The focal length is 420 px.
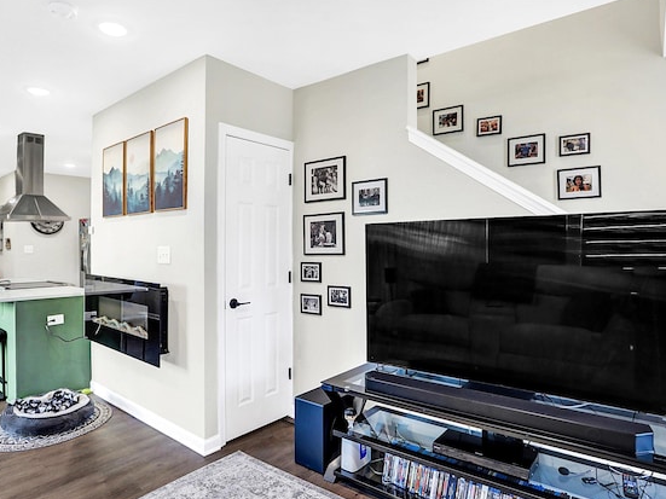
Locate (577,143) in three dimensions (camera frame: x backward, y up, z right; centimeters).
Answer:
(-301, 74, 170)

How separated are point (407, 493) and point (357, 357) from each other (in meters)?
1.01

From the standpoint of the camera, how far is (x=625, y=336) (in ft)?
5.64

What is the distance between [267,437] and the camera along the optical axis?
118 inches

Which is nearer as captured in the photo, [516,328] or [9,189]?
[516,328]

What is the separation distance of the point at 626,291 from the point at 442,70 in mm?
2650

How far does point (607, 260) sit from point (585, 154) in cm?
155

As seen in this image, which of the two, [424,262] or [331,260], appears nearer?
[424,262]

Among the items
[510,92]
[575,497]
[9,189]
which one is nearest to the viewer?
[575,497]

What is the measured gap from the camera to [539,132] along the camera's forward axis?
3190 millimetres

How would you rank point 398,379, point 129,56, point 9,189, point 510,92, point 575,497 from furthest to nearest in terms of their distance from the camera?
point 9,189, point 510,92, point 129,56, point 398,379, point 575,497

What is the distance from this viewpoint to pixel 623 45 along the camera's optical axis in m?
2.86

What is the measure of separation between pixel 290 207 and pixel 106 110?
6.41 feet

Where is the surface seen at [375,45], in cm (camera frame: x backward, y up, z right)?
(-268, 129, 26)

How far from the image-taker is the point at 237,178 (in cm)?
295

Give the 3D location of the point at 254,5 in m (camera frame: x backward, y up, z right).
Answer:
(-2.22, 1.29, -0.42)

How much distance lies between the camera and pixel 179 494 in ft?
7.38

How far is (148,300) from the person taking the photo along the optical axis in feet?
9.72

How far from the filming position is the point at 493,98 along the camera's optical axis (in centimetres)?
343

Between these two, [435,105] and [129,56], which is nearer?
[129,56]

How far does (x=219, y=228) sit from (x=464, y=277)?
161 centimetres

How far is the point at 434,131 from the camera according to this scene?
3.76 metres

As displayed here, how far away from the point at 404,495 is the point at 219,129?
2.42 meters
